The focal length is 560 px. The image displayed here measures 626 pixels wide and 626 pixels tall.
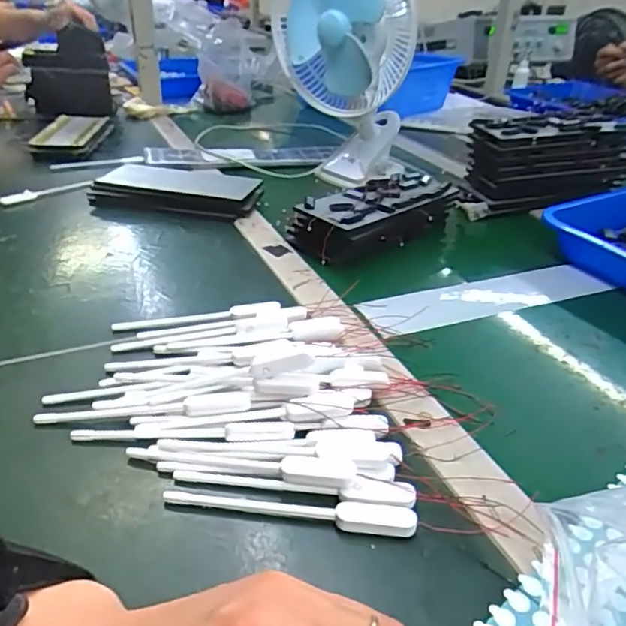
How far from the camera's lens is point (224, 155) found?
87.4 cm

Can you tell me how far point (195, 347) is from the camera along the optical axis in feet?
1.466

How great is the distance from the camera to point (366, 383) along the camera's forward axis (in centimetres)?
41.0

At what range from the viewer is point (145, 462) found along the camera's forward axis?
354 millimetres

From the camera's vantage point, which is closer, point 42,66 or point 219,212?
point 219,212

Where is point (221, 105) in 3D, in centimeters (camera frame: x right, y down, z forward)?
(-19.0, -43.3, 117.4)

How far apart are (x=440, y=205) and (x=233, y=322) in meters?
0.326

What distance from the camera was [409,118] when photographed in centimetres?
113.1

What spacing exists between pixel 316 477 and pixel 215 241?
37.9cm

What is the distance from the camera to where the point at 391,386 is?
41.8cm

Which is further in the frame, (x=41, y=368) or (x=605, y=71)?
(x=605, y=71)

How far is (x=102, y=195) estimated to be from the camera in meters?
0.718

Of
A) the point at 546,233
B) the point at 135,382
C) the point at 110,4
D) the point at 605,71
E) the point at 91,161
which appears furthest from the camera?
the point at 110,4

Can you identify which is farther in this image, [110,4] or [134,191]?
[110,4]

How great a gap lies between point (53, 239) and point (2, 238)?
0.051 meters

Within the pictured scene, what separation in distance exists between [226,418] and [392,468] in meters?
0.114

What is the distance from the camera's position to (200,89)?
1.183 m

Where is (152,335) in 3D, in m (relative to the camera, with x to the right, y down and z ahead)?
(-0.134, 0.019, 0.469)

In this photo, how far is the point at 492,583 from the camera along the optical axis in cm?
29.5

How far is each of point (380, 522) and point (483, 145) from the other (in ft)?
1.823

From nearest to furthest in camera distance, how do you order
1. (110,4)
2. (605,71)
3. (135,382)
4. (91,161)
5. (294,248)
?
(135,382)
(294,248)
(91,161)
(605,71)
(110,4)

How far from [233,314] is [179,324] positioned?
0.151 feet

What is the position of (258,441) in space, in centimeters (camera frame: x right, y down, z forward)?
(-3.5, 8.3, 36.2)
